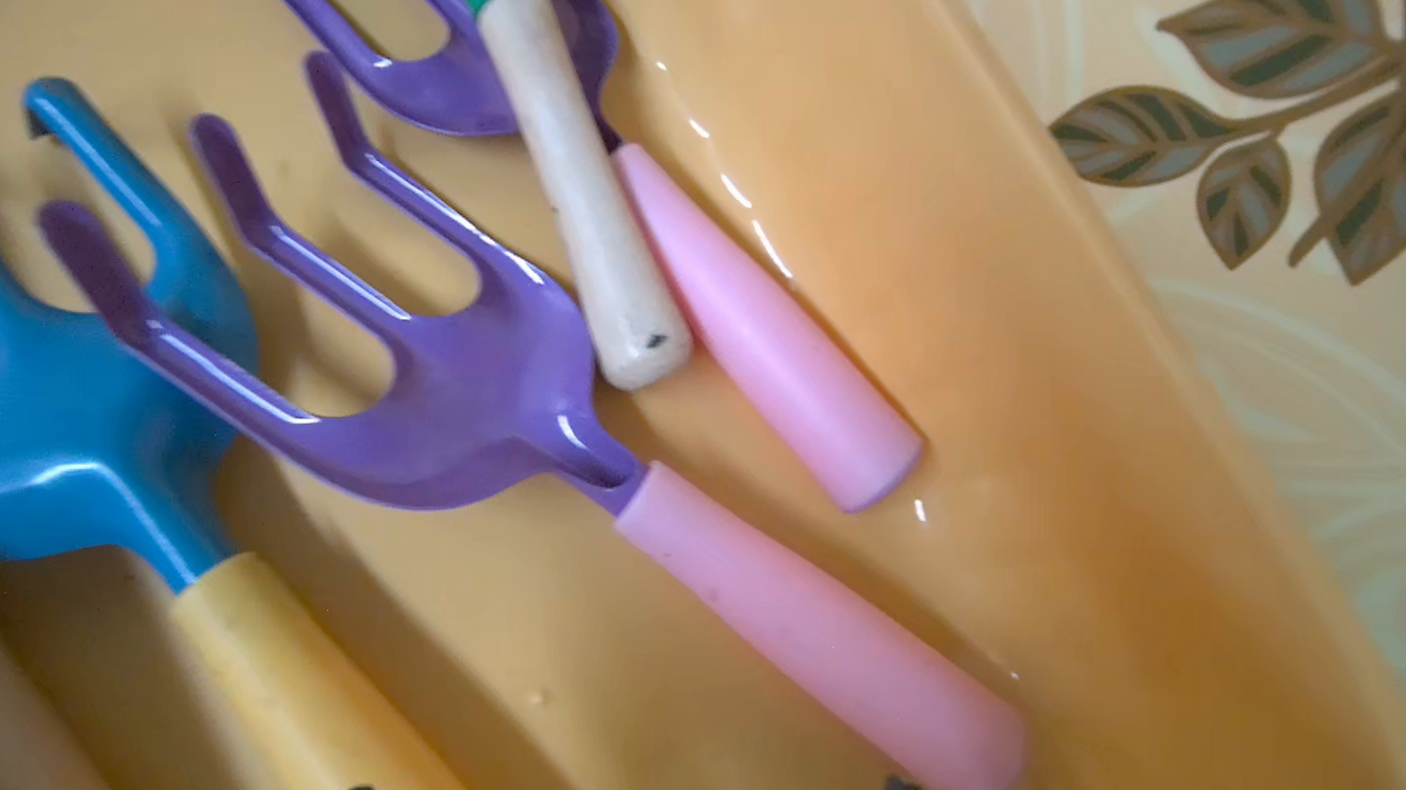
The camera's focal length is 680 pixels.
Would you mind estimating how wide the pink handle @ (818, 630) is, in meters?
Close to 0.023 meters.
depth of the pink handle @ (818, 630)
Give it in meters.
It's roughly 0.150 meters from the lens.
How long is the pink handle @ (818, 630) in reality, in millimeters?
Around 102 millimeters long.
